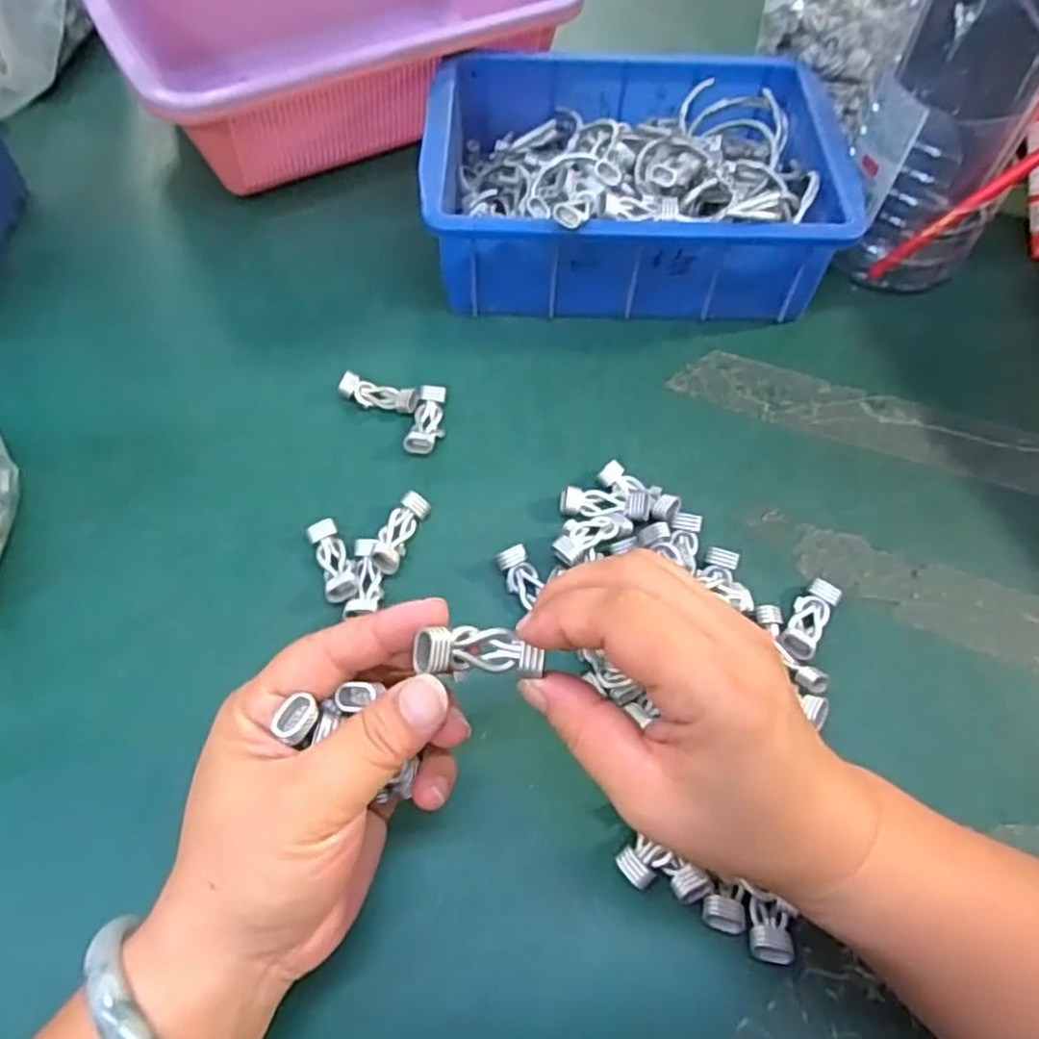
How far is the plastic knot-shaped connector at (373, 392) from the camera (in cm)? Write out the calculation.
Endpoints: (338, 385), (416, 405)
True size: about 4.6 cm
Size in the image = sqrt((416 - 338)^2 + (405 - 385)^2) = 81 px
Focal length: about 720 px
Depth = focal length * true size / size in the image = 720 * 4.6 / 81 = 40.9 cm
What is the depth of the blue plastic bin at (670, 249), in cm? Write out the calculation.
Endpoints: (418, 186), (864, 191)
True size: about 28.3 cm
Size in the image = sqrt((864 - 418)^2 + (191 - 186)^2) = 446 px
Depth = focal length * true size / size in the image = 720 * 28.3 / 446 = 45.7 cm
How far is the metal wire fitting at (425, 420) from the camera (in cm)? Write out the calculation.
Endpoints: (439, 386), (418, 455)
True size: about 4.0 cm
Size in the image = sqrt((439 - 418)^2 + (455 - 386)^2) = 72 px
Depth = focal length * true size / size in the image = 720 * 4.0 / 72 = 40.0 cm
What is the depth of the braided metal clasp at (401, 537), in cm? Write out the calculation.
Endpoints: (419, 494), (378, 570)
True size: about 4.3 cm
Size in the image = sqrt((419 - 378)^2 + (570 - 494)^2) = 86 px
Depth = focal length * true size / size in the image = 720 * 4.3 / 86 = 36.0 cm
